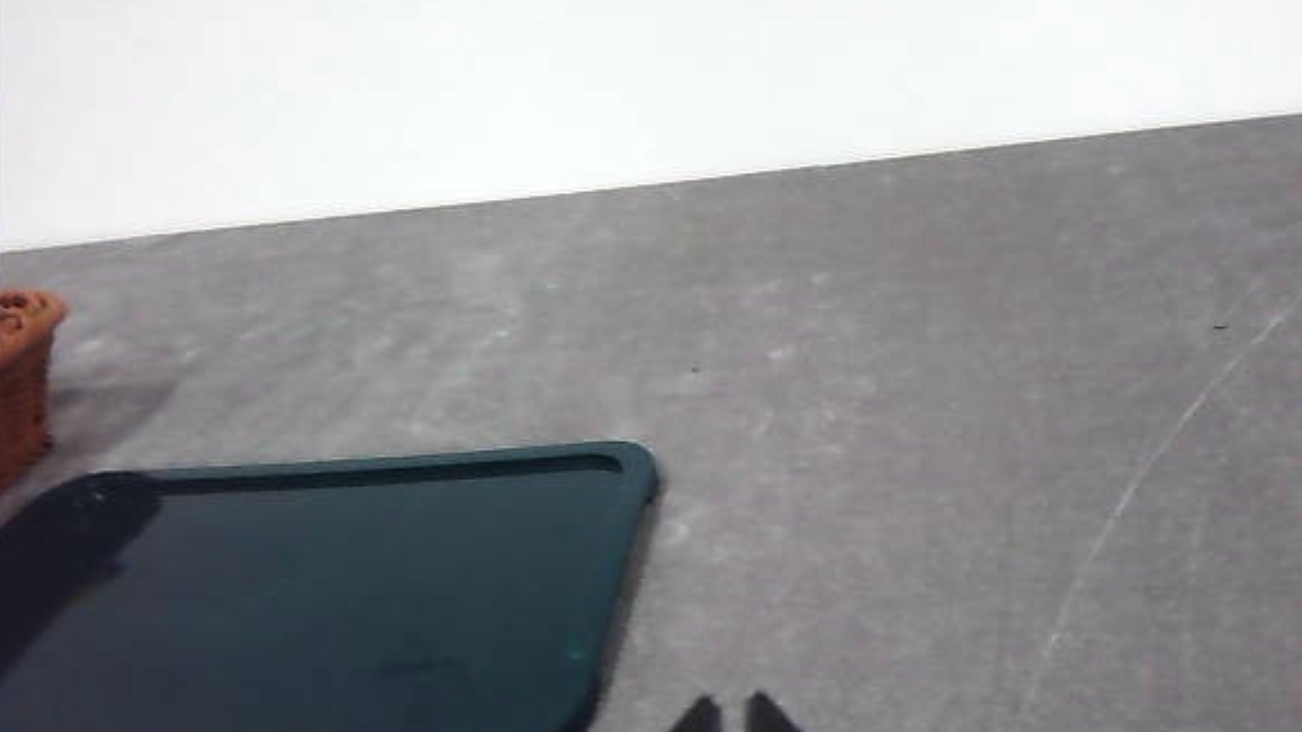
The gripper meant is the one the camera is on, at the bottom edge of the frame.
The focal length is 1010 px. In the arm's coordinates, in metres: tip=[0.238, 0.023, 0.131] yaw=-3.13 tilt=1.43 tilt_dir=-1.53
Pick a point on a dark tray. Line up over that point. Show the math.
Dark tray: pixel (307, 611)
Spot straight below the gripper: below the picture
Offset right in the picture ≈ -0.164 m
Offset up in the picture ≈ 0.188 m
Picture right, in the arm's axes = (cos(yaw), sin(yaw)) = (cos(-3.13), sin(-3.13)) = (-1.000, -0.012)
Picture up, in the arm's axes = (-sin(yaw), cos(yaw)) = (0.012, -1.000)
Move = offset right · picture right + offset up · picture up = -0.164 · (-1.000, -0.012) + 0.188 · (0.012, -1.000) = (0.166, -0.186) m
Goal = tip + move = (0.238, 0.023) + (0.166, -0.186) = (0.404, -0.163) m
Distance to move = √(0.166² + (-0.186)²) = 0.249 m
Lined up already (within 0.02 m)? 0.249 ≥ 0.02, so no
